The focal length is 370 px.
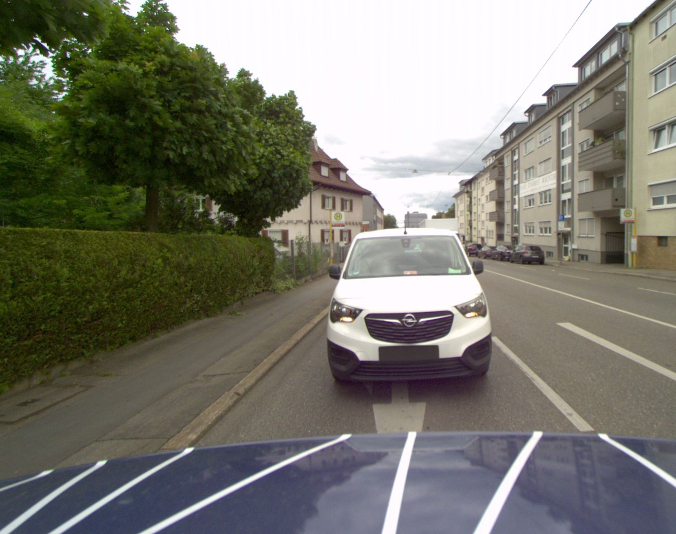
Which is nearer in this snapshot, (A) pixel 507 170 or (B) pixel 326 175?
(B) pixel 326 175

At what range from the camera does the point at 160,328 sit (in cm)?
651

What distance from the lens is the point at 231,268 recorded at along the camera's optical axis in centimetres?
861

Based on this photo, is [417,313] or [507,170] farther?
[507,170]

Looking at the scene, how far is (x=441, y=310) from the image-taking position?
3.62 m

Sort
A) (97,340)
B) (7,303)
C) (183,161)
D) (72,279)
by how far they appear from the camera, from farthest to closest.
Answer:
(183,161) > (97,340) > (72,279) > (7,303)

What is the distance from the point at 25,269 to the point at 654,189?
74.5ft

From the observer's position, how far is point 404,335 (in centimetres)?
341

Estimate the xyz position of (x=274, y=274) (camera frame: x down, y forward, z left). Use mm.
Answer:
(190, 11503, 1692)

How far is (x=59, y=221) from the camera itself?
10.8 meters

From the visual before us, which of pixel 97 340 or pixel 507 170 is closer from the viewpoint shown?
pixel 97 340

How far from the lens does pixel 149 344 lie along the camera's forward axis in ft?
20.9

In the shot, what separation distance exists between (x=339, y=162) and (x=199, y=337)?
97.2 feet

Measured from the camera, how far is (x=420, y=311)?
3636 mm

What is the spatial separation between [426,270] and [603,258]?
22.3 meters

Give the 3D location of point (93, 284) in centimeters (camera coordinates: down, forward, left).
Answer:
(18, 511, 277)

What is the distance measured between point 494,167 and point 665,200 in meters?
31.0

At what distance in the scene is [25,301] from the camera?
4.34 meters

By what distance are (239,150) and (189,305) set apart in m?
2.82

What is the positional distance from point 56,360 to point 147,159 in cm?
282

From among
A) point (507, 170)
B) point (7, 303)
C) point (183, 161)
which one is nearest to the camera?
point (7, 303)

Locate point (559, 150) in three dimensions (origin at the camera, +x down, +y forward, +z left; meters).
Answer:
(-9.37, 26.67, -18.01)

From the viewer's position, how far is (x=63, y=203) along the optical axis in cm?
1000
